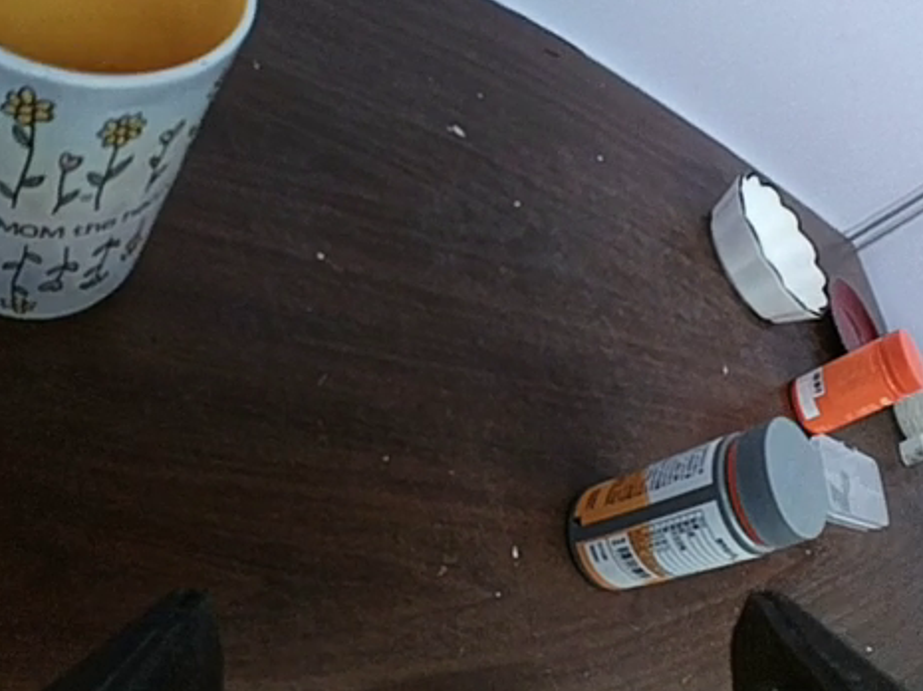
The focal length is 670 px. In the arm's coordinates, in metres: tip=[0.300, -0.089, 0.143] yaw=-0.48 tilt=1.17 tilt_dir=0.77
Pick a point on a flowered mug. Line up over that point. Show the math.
Flowered mug: at (112, 46)
Spot straight below the gripper: (226, 659)
Gap right in the picture ~ -0.098 m
Gap up in the picture ~ 0.153 m
Picture right, in the arm's axes = (cos(yaw), sin(yaw)) = (cos(-0.48), sin(-0.48)) = (0.887, -0.462)
Picture up, in the arm's axes = (-sin(yaw), cos(yaw)) = (0.462, 0.887)
Move = gap right * picture right + gap up * picture up = -0.098 * (0.887, -0.462) + 0.153 * (0.462, 0.887) = (-0.016, 0.181) m
Target = tip + move = (0.300, -0.089) + (-0.016, 0.181) = (0.284, 0.092) m
Distance to move = sqrt((-0.016)**2 + 0.181**2) = 0.182 m
Lined up before moving (within 0.02 m)? 0.182 >= 0.02, so no
